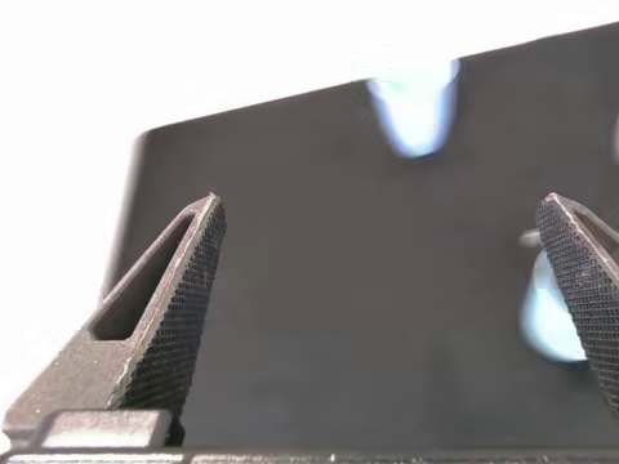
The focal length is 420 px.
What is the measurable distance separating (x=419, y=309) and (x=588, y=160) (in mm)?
240

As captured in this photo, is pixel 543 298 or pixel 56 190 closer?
pixel 543 298

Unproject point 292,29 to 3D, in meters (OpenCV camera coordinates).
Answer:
(-0.022, -0.263, 0.540)

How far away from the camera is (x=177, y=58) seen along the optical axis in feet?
1.85

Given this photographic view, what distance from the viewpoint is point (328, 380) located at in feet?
1.23

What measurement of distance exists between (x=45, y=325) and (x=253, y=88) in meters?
0.39

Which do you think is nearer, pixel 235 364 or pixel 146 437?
pixel 146 437

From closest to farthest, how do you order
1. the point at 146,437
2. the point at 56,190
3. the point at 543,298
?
the point at 146,437 → the point at 543,298 → the point at 56,190

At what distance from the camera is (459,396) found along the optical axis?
1.095ft

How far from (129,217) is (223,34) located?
27.2 centimetres

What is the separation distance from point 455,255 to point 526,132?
7.05 inches

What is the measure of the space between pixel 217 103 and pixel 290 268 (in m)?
0.30

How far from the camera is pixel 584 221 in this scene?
0.333ft

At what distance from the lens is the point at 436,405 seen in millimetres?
336

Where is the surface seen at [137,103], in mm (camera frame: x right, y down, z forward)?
(-244, -183, 612)

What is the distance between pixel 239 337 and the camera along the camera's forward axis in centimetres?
43.0

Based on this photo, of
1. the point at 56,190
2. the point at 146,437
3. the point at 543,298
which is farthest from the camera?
the point at 56,190

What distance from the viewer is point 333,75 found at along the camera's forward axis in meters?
0.59

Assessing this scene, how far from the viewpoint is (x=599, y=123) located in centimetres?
43.0

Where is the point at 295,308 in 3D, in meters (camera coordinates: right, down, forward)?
(-0.013, 0.078, 0.427)

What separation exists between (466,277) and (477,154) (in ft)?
0.52

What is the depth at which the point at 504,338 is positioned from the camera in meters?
0.35

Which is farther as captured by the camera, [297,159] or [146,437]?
[297,159]
